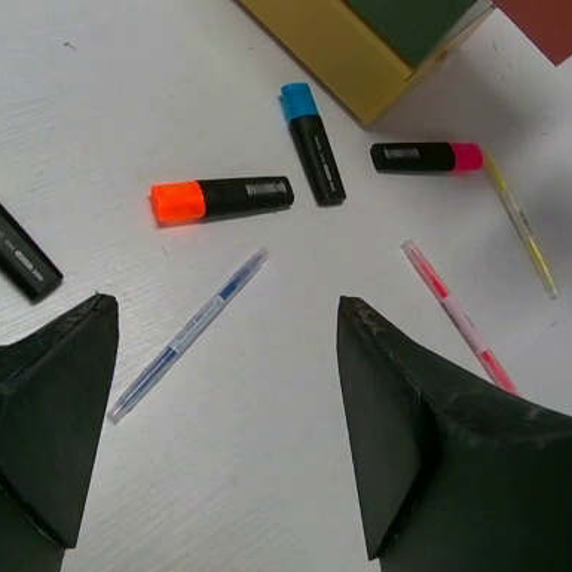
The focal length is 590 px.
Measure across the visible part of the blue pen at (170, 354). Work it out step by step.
Physical size ≈ 15.5 cm
Opposite edges: (112, 419), (265, 249)
Size in the image = √((265 - 112)² + (419 - 249)²) = 229 px
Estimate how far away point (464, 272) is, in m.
0.471
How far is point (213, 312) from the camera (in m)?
0.383
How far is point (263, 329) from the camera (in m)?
0.393
